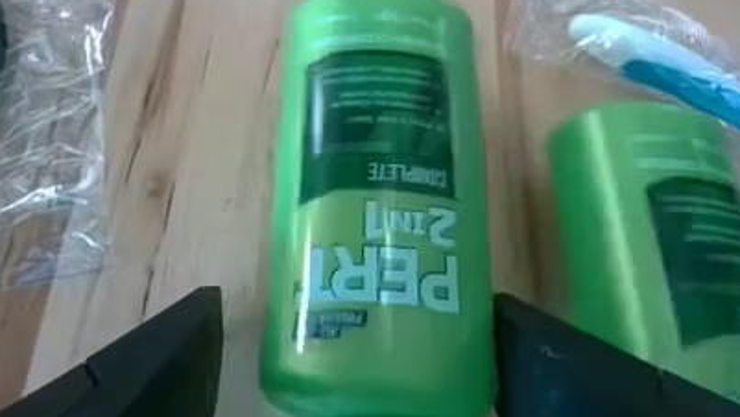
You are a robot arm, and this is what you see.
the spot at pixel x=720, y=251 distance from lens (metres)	0.109
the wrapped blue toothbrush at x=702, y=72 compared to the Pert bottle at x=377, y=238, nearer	Pert bottle
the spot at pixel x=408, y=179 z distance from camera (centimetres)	10.2
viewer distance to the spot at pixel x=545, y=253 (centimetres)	13.3
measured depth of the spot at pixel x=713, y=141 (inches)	4.9
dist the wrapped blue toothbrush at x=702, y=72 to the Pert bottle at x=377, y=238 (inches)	4.0
